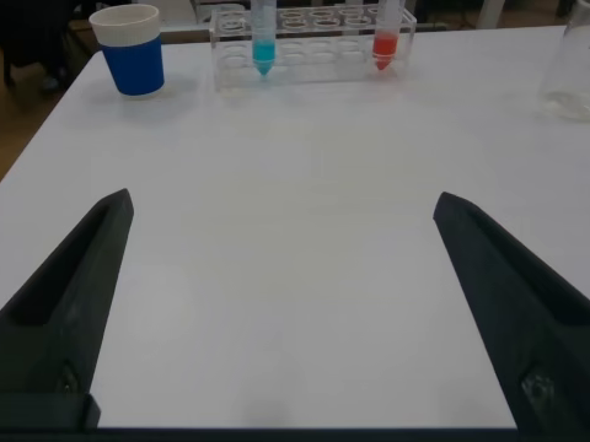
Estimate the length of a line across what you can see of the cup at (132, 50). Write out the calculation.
Physical size: about 6.3 cm
Edges: (103, 53), (160, 49)
Size in the image = sqrt((160 - 103)^2 + (53 - 49)^2) = 57 px
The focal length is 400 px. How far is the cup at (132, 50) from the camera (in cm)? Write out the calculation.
Distance = focal length * physical size / size in the image = 400 * 6.3 / 57 = 44.2 cm
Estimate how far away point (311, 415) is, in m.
0.212
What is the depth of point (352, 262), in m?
0.286
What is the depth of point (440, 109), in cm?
43.9
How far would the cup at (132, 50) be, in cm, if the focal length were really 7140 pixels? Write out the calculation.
Distance = focal length * physical size / size in the image = 7140 * 6.3 / 57 = 789.2 cm
